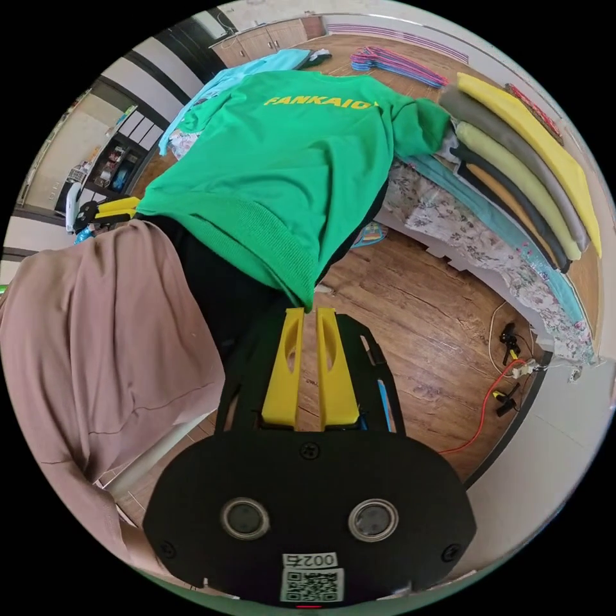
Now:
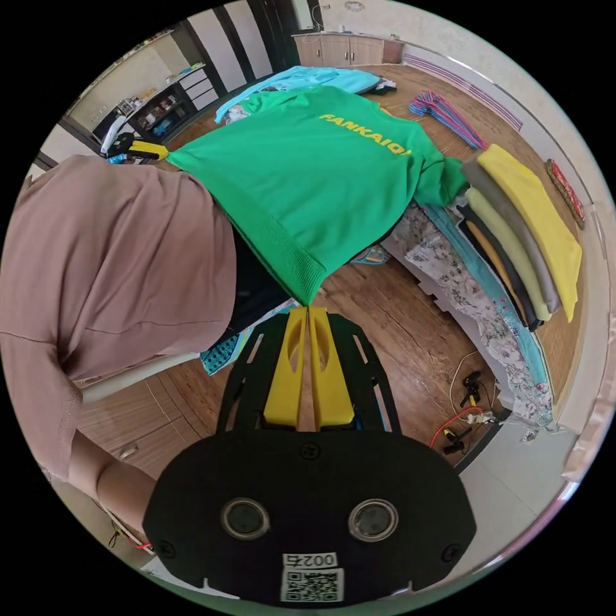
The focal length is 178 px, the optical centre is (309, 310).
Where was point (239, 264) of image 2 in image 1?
[207, 311]
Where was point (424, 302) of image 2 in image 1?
[438, 267]
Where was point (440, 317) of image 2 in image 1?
[459, 278]
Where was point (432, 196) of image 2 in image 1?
[417, 144]
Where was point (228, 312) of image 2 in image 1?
[217, 368]
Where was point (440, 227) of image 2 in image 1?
[436, 180]
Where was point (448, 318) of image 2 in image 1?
[467, 277]
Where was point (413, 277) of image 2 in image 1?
[419, 244]
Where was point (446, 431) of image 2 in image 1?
[495, 393]
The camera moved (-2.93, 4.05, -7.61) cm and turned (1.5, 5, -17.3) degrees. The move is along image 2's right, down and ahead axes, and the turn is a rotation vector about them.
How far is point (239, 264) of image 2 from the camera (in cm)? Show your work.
Same point in image 1: (207, 311)
Lens distortion: too large to triangulate
Estimated depth ~ 27.3 cm
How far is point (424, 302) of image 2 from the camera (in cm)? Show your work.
Same point in image 1: (438, 267)
Lens distortion: too large to triangulate
Estimated depth ~ 90.0 cm
